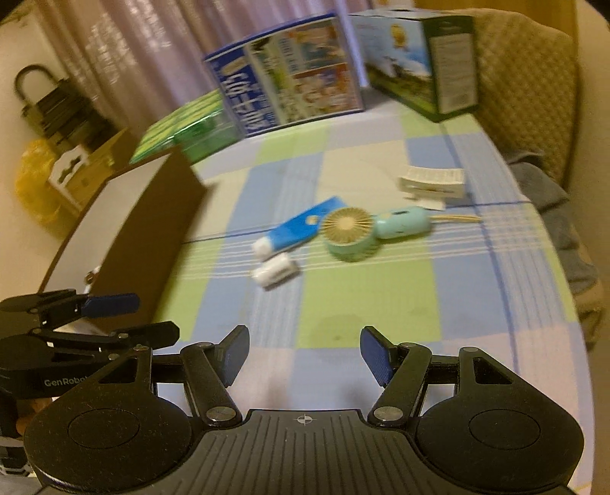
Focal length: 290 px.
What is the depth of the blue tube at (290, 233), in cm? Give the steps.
Real span ≈ 14.2 cm
Edge pixels: (254, 253), (346, 204)
Span in pixels = √((346 - 254)² + (253 - 204)²) = 104 px
Depth = focal length × real span / span in pixels = 290 × 14.2 / 104 = 39.6 cm
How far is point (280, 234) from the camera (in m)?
0.370
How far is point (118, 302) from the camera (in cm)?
20.8
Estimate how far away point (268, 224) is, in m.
0.421
